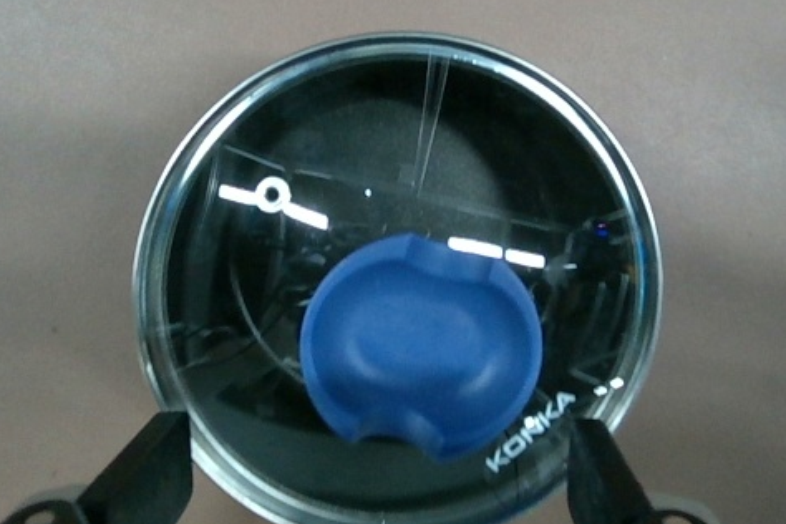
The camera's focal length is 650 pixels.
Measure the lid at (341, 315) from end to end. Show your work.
Physical span ~ 17.2 cm
Endpoints: (163, 405), (632, 171)
Apparent span = sqrt((632 - 163)**2 + (405 - 171)**2) = 524 px
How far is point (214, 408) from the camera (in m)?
0.217
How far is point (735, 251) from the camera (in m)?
0.302
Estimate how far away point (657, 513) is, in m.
0.113
